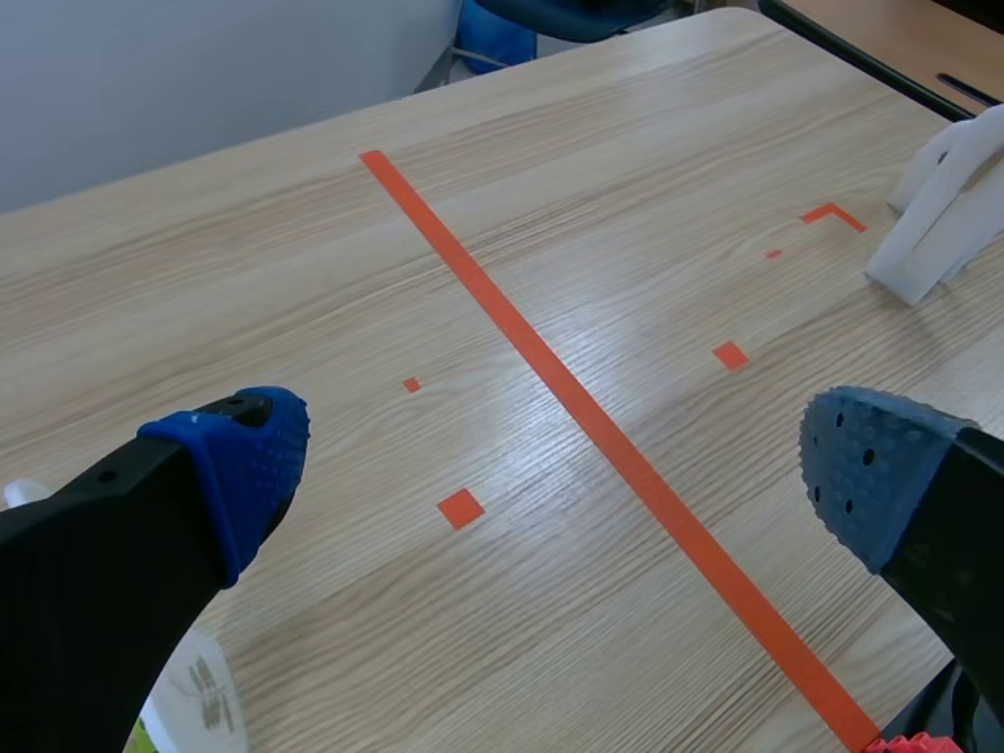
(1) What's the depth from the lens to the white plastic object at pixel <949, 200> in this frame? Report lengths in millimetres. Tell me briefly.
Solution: Approximately 443 millimetres.
